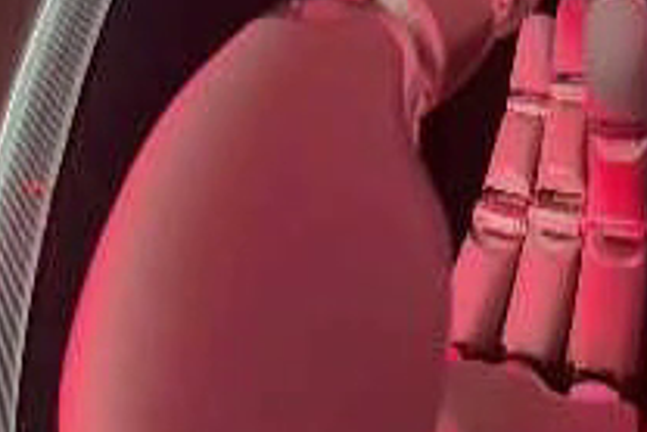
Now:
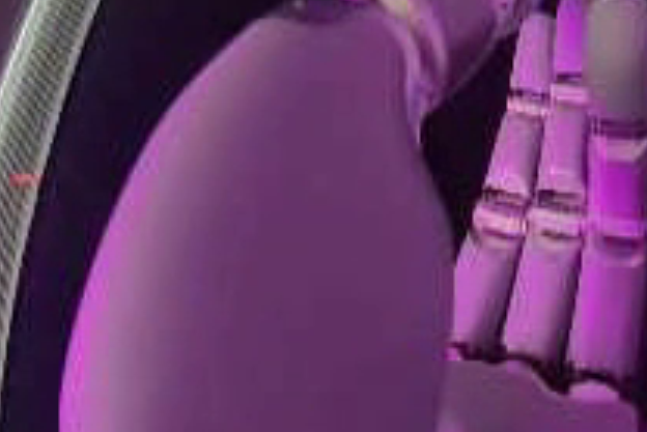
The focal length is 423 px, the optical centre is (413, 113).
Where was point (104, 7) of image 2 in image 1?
[111, 15]
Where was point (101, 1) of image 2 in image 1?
[108, 9]
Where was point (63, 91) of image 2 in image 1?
[72, 100]
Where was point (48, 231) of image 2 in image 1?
[60, 240]
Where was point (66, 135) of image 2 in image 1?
[77, 143]
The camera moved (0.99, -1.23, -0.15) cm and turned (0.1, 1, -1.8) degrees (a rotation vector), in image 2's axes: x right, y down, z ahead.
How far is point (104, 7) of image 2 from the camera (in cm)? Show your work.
In image 1: (111, 15)
Lens distortion: too large to triangulate
Depth by eye ~ 140.3 cm
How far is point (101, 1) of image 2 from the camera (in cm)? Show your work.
In image 1: (108, 9)
Lens distortion: too large to triangulate
Depth by eye ~ 141.1 cm
